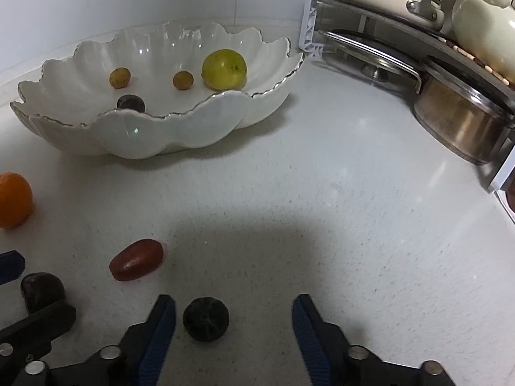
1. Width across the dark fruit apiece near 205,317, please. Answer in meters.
0.023m
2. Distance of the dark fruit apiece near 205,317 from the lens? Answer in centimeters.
12.1cm
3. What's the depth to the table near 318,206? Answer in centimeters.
18.6cm
